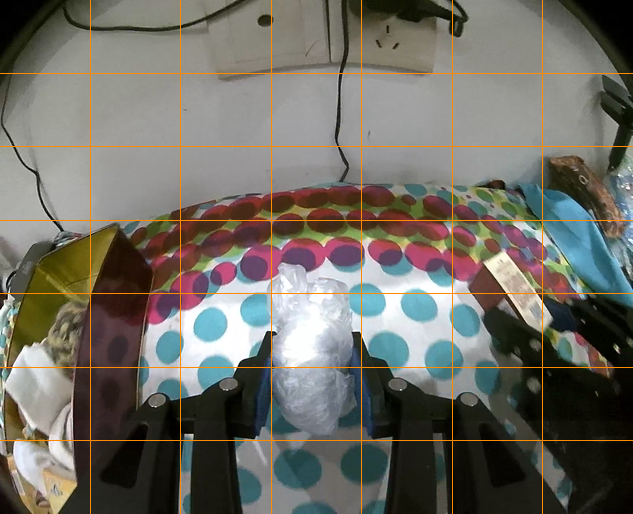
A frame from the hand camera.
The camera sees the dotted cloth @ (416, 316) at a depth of 15.0 centimetres.
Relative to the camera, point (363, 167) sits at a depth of 24.8 centimetres.
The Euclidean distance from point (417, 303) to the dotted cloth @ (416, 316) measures 1.1 centimetres.
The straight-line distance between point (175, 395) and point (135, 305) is 8.0 centimetres.
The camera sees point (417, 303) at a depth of 15.6 centimetres.
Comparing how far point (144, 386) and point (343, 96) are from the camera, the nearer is point (144, 386).
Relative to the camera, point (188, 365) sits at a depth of 13.8 centimetres.
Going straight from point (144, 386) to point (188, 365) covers 4.3 centimetres.
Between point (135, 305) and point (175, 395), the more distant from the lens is point (135, 305).
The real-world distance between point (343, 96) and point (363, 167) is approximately 8.6 centimetres.
